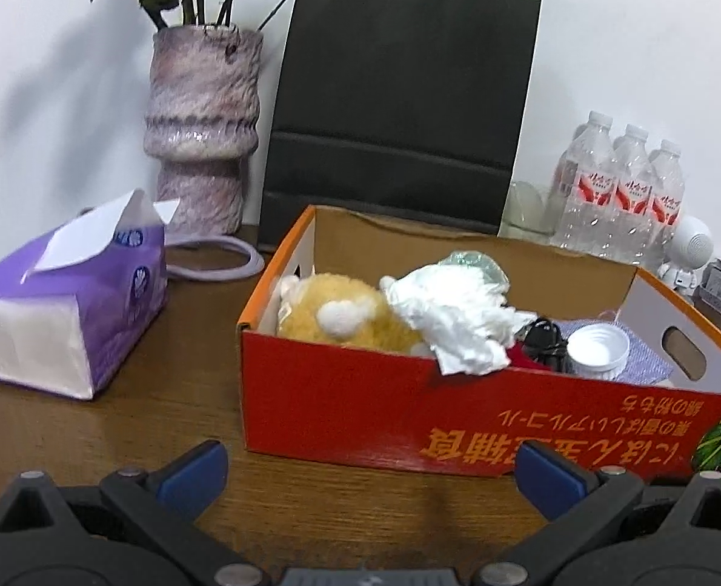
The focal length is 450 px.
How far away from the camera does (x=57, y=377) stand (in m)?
0.210

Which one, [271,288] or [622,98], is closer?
[271,288]

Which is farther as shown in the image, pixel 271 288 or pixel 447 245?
pixel 447 245

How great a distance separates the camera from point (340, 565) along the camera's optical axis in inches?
6.14

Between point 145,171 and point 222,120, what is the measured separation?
0.644ft

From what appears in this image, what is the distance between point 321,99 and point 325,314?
0.959 ft

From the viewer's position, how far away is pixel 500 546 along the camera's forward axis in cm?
17.1

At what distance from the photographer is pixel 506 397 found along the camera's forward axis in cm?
18.4

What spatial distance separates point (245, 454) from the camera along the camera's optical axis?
0.206 meters

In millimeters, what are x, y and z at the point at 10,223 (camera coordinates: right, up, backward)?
(-568, 128, -570)

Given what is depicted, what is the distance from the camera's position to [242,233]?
523mm

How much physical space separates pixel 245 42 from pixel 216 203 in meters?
0.179

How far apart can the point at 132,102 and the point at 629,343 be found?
2.024 feet

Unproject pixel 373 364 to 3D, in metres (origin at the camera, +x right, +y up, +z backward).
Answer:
(0.005, -0.028, -0.179)

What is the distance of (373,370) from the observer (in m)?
0.180

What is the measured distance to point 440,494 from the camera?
0.199 m

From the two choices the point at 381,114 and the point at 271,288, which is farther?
the point at 381,114

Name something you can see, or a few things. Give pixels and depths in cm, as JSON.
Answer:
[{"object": "purple tissue box", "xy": [73, 308], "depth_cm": 19.5}, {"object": "yellow plush toy", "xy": [339, 314], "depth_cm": 21.1}, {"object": "black paper bag", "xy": [400, 108], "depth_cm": 42.7}, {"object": "white jar lid", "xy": [597, 350], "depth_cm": 25.1}]
